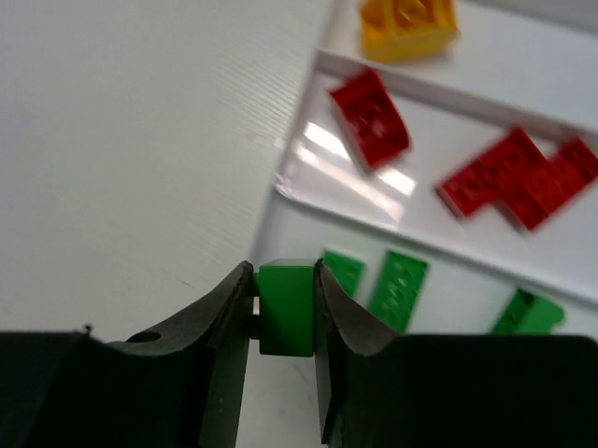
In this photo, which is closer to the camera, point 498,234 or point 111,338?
point 498,234

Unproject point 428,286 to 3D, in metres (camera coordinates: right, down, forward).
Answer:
(0.096, 0.042, 0.273)

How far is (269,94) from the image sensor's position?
28.6 cm

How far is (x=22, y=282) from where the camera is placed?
31.6 centimetres

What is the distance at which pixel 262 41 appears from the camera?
0.285 metres

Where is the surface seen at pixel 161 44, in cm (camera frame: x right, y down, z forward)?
(-11.2, -15.1, 29.5)

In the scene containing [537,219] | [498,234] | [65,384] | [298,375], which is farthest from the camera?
[298,375]

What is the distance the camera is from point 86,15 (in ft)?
0.990

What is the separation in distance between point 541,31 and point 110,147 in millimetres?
341

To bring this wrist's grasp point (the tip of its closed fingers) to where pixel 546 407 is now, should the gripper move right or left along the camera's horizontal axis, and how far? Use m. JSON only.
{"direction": "right", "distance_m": 0.027}

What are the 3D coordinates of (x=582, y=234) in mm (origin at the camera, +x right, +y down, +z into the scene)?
(202, 4, 258)

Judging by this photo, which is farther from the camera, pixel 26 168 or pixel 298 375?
pixel 26 168

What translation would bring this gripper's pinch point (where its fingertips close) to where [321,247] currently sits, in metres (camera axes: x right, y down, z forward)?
(0.024, -0.002, 0.133)

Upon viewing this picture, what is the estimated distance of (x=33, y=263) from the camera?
31.4cm

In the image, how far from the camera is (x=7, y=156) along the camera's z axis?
1.030 ft

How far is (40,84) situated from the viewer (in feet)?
1.012

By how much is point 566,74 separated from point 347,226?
0.622 ft

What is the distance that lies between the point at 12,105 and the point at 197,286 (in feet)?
0.740

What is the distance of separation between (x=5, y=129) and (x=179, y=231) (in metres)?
0.182

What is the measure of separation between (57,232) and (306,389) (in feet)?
0.813

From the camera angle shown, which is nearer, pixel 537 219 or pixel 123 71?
pixel 537 219

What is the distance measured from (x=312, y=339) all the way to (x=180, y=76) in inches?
9.99

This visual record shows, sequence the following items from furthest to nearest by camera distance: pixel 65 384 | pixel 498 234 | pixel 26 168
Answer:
pixel 26 168
pixel 498 234
pixel 65 384

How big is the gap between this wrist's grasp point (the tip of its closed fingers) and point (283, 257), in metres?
0.137

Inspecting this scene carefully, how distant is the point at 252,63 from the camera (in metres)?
0.287

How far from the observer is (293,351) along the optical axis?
0.416 ft

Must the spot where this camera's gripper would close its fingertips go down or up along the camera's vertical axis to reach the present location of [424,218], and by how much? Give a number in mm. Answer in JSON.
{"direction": "up", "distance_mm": 24}
